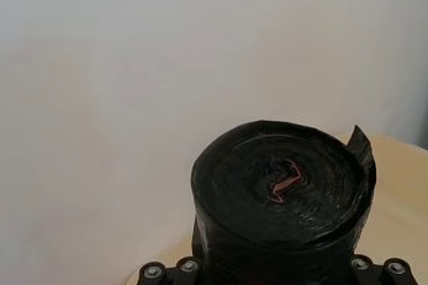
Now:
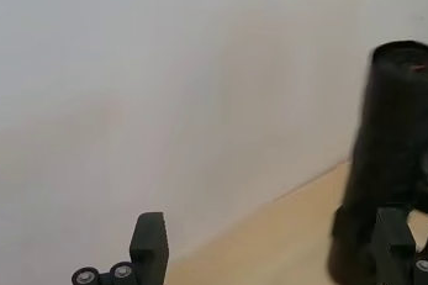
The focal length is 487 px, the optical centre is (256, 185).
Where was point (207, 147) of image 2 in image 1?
[164, 141]
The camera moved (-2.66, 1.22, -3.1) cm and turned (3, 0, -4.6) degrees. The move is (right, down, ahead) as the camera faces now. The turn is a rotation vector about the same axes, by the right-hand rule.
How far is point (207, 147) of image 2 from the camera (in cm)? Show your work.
Match in image 1: (164, 141)
Lens distortion: small
Without the rotation = (164, 141) rotated by (-3, 0, 4.6) degrees = (167, 159)
Parallax in x = 167 - 207 = -40 px
Pixels from centre = 167 - 256 = -89 px
Depth = (focal length × move right - pixels from centre × move ahead) / parallax = (487 × (-2.66) - (-89) × (-3.1)) / (-40) = (-1295.42 - 275.9) / (-40) = -1571.32 / (-40) = 39.3 cm
